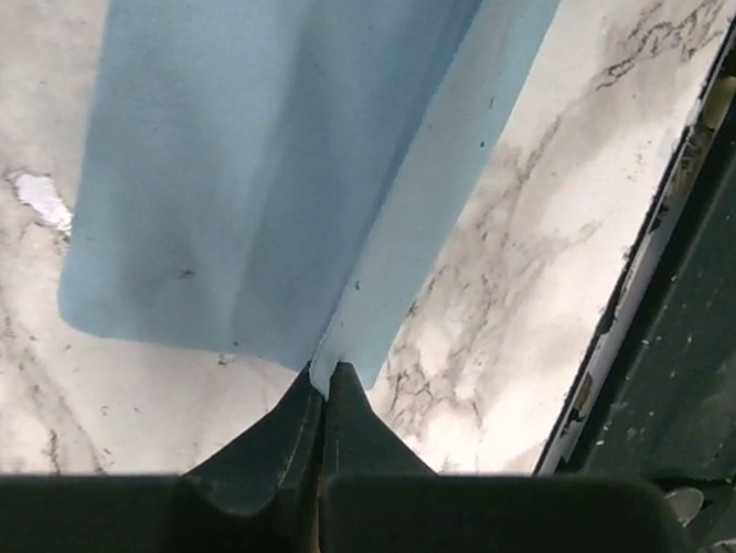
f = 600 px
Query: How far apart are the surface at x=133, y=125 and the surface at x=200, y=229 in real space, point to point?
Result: Looks like 26mm.
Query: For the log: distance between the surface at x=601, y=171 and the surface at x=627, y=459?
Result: They're about 130mm apart.
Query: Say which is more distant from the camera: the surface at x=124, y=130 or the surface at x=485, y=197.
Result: Farther: the surface at x=485, y=197
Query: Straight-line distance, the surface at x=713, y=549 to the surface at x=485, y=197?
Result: My estimate is 248mm.
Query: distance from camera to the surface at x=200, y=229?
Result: 132mm from the camera.
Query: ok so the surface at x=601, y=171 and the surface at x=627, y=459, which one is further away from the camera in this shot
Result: The more distant is the surface at x=627, y=459.
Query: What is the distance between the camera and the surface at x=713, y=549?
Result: Estimated at 287mm.
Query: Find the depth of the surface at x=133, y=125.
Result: It's 117mm away.
